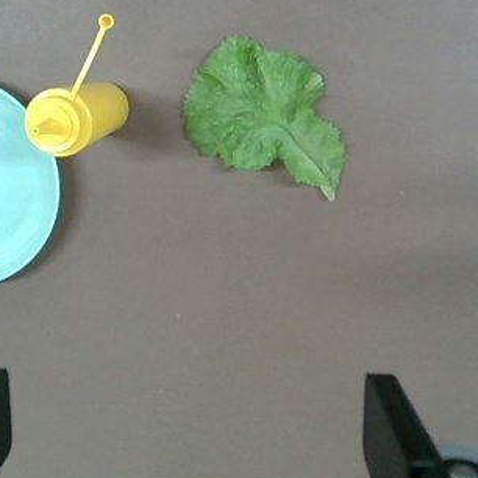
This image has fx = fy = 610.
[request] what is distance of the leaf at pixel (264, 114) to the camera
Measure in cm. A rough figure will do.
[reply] Around 54 centimetres.
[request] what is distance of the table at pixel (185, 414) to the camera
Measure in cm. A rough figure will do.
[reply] Around 61 centimetres.
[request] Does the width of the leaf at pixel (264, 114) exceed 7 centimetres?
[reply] Yes.
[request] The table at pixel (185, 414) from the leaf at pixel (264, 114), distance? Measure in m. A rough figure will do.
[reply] Around 0.31 metres.
